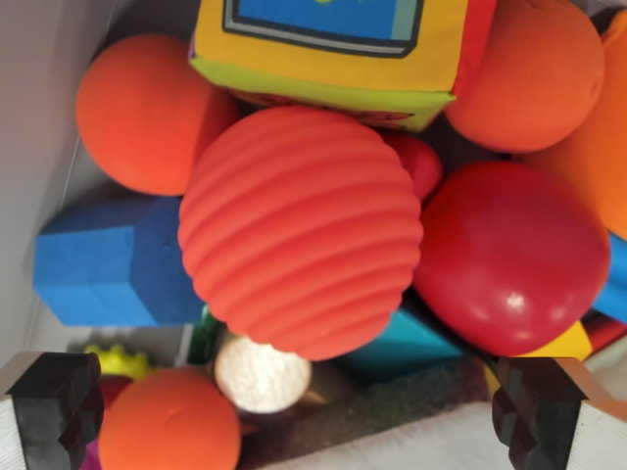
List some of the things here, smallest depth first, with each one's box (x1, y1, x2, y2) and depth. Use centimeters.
1. red ridged ball: [179, 107, 422, 360], 13.0 cm
2. orange ball: [75, 34, 238, 195], 17.1 cm
3. orange ball: [446, 0, 604, 153], 17.2 cm
4. shiny red ball: [414, 162, 609, 355], 17.9 cm
5. blue hexagonal block: [33, 197, 203, 326], 18.1 cm
6. orange ball: [99, 369, 240, 470], 19.9 cm
7. orange ball: [523, 11, 627, 239], 20.5 cm
8. teal block: [336, 299, 465, 382], 20.7 cm
9. yellow-green gear toy: [85, 345, 154, 380], 25.0 cm

